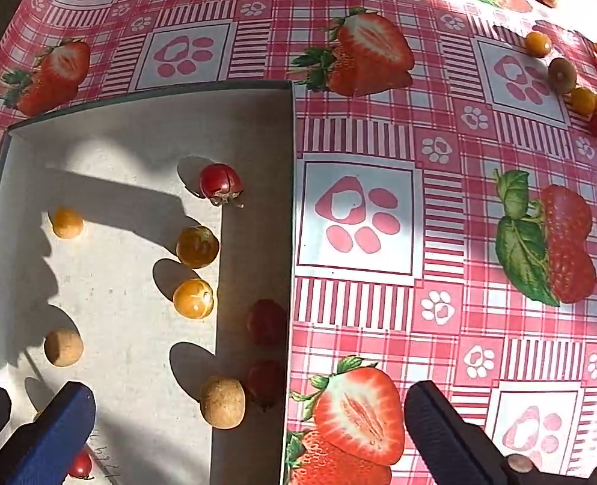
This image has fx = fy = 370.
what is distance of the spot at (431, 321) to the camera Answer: 0.19 m.
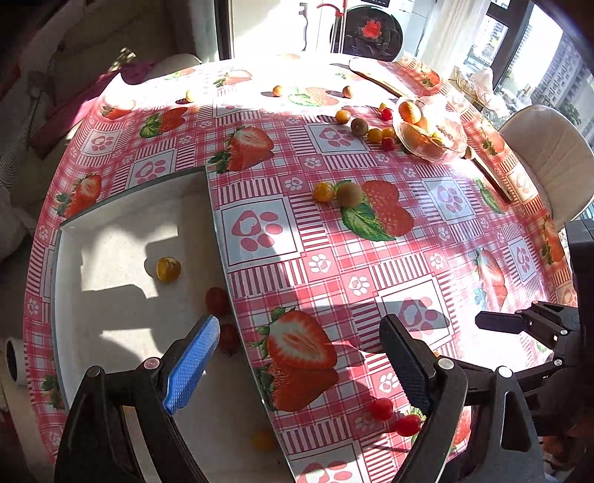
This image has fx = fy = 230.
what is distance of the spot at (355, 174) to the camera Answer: 0.26 m.
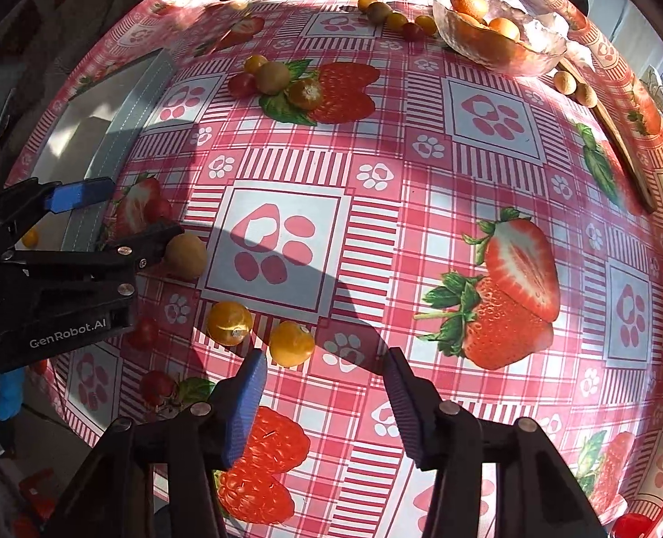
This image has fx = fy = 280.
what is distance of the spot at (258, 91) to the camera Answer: 0.18 m.
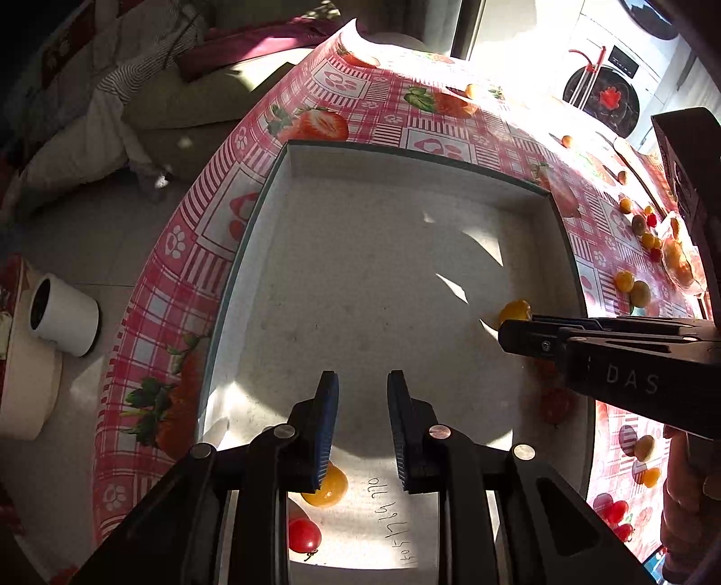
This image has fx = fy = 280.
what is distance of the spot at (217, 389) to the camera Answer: 0.12 m.
